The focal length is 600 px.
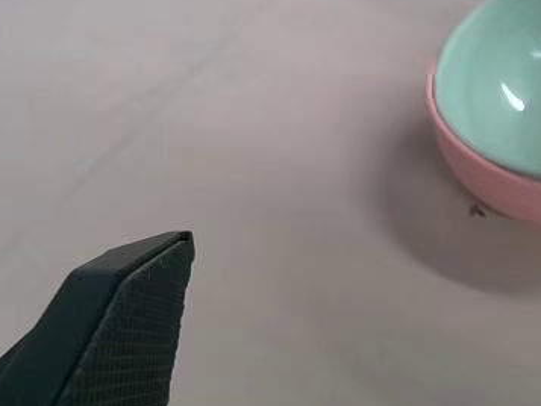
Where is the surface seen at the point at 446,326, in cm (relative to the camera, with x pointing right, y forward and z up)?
(7.1, 23.6, -5.0)

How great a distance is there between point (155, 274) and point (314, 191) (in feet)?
0.71

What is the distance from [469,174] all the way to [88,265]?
0.19m

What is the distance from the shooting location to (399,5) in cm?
39.0

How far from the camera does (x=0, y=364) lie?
0.219 feet

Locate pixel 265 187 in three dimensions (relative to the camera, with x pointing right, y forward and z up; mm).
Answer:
(-2, 307, 8)

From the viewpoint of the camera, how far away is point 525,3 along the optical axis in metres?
0.28

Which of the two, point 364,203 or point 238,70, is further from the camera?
point 238,70

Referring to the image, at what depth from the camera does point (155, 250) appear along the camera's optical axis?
0.297ft

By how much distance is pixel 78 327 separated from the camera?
0.227 ft

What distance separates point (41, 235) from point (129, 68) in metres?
0.13

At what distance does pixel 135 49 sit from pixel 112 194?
132mm

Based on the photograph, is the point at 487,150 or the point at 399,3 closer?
the point at 487,150

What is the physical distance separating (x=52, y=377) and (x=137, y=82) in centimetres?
34.4

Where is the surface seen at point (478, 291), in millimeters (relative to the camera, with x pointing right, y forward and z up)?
(87, 243, -37)

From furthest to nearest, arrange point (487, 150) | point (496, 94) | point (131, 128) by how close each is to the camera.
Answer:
point (131, 128)
point (496, 94)
point (487, 150)

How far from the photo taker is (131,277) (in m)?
0.08

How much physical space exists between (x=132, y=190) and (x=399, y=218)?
0.14 meters

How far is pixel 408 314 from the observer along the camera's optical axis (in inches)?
9.60

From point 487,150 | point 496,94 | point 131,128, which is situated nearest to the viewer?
point 487,150

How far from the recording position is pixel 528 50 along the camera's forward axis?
29.3cm

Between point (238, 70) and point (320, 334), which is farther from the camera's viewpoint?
point (238, 70)

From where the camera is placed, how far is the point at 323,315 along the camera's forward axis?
9.92 inches
